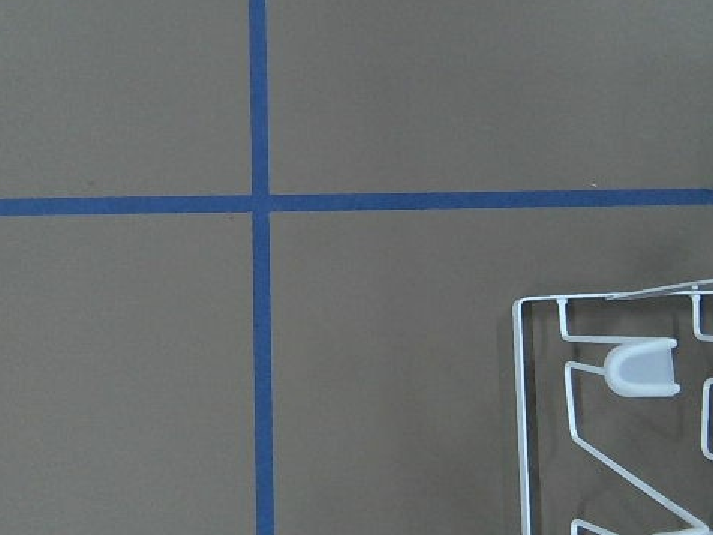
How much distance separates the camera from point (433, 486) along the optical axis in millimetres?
396

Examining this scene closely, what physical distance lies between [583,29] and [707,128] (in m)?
0.10

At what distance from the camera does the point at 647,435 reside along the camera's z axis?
398 mm

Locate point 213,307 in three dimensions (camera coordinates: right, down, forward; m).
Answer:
(-0.083, 0.024, 0.408)

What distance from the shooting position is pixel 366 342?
406 millimetres

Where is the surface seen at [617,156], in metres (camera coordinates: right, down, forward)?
(0.158, -0.067, 0.418)

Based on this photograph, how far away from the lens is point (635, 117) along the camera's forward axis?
421mm

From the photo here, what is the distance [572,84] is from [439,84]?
0.266ft

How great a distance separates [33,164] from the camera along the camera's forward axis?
41.7cm

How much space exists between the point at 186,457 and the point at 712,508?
12.07 inches

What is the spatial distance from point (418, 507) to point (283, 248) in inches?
6.68

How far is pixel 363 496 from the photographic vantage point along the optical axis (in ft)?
1.30

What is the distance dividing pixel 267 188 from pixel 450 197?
10.9 cm

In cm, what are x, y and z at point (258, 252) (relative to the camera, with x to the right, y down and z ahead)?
(-5.8, -0.9, 41.2)

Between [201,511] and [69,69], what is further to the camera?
[69,69]

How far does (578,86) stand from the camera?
42.3 cm

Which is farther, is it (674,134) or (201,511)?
(674,134)

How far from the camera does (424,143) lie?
41.9 cm

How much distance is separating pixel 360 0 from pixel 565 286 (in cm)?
21.2

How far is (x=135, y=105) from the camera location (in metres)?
0.42
